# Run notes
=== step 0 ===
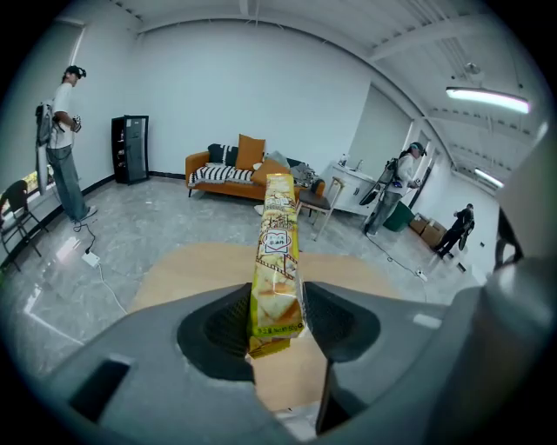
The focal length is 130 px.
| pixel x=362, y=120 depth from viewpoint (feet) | 6 |
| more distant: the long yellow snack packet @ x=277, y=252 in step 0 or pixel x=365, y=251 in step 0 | pixel x=365, y=251 in step 0 |
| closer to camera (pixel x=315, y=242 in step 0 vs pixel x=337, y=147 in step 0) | pixel x=315, y=242 in step 0 |
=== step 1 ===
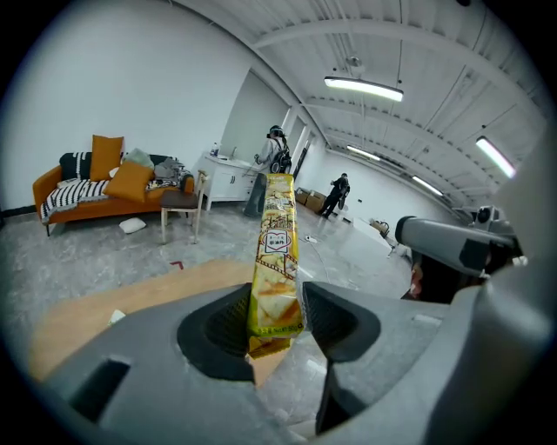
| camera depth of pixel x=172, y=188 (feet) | 4 |
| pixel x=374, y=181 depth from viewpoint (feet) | 15 |
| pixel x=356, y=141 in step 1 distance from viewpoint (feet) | 12 |
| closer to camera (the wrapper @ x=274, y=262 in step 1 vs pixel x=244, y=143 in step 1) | wrapper @ x=274, y=262 in step 1 |
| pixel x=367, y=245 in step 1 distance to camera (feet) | 6 |
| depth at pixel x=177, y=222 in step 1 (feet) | 4 |
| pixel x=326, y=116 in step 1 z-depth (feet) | 10 |
